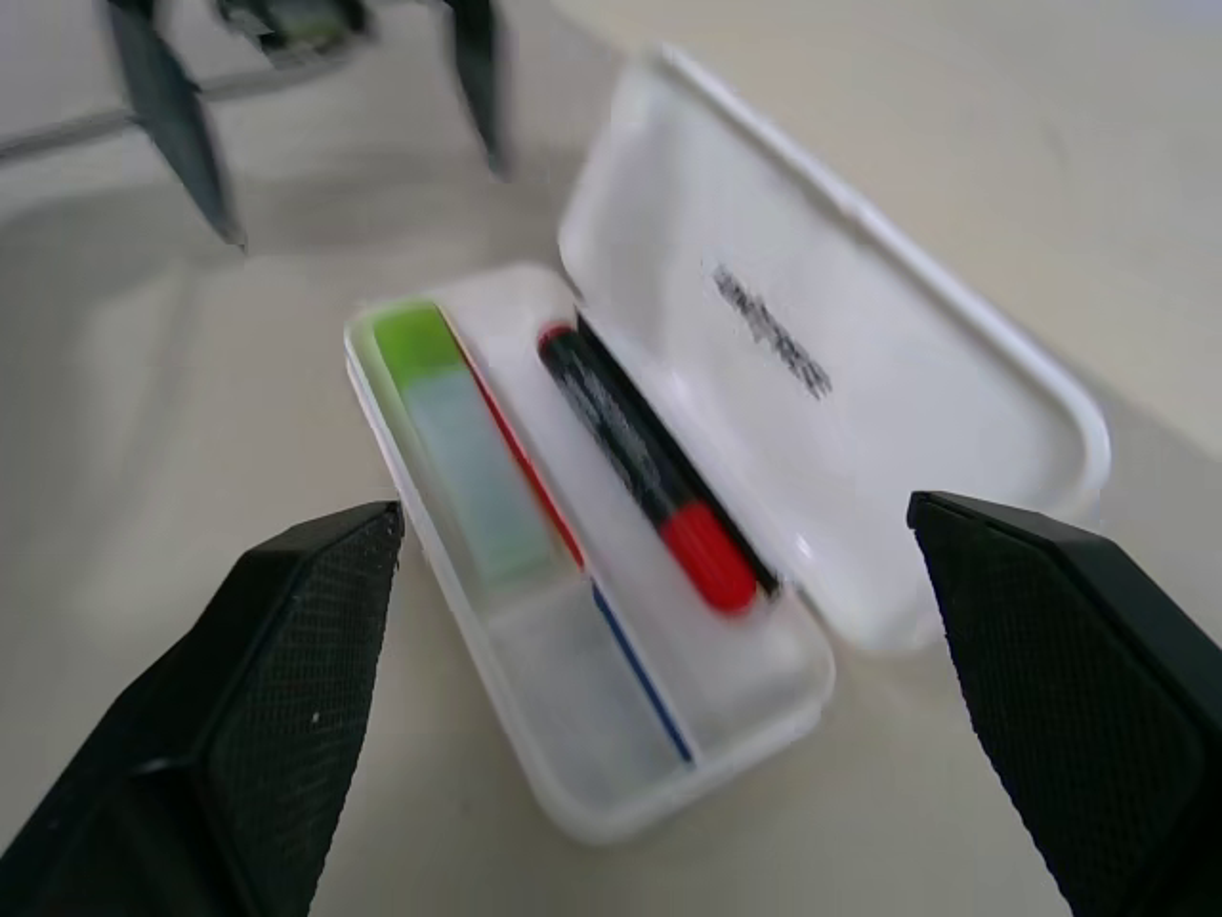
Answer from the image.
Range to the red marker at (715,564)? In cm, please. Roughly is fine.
22 centimeters

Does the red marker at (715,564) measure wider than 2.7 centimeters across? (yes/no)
No

